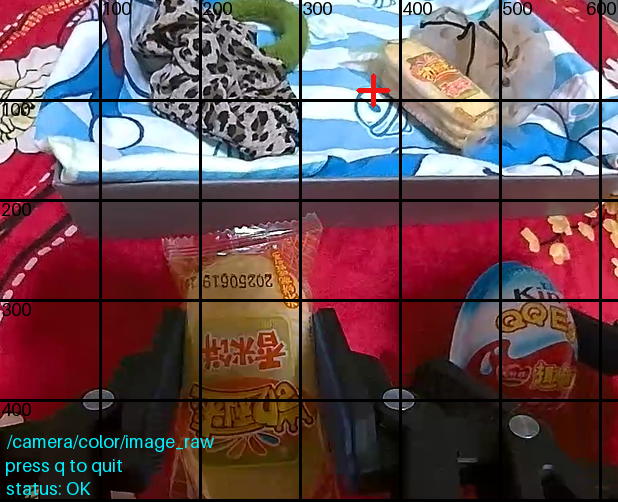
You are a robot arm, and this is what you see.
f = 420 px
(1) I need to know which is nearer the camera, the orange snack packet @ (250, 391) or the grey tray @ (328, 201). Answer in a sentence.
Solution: Comparing the orange snack packet @ (250, 391) with the grey tray @ (328, 201), the nearer to the camera is the orange snack packet.
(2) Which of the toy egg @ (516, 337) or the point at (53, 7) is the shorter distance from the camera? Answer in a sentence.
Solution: Of the point at (53, 7) and the toy egg @ (516, 337), the one nearer the lens is the toy egg @ (516, 337).
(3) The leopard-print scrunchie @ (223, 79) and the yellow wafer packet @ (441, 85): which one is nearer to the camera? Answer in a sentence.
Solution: For the leopard-print scrunchie @ (223, 79) versus the yellow wafer packet @ (441, 85), closer to the camera is the leopard-print scrunchie.
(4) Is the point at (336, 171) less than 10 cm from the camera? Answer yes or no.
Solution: No.
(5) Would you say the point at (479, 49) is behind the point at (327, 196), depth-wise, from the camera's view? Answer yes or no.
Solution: Yes.
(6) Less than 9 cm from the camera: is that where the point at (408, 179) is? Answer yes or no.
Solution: No.
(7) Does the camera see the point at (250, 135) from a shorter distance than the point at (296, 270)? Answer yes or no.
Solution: No.
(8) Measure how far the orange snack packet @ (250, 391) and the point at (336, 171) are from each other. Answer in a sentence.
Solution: From the orange snack packet @ (250, 391) to the point at (336, 171) it is 9.2 cm.
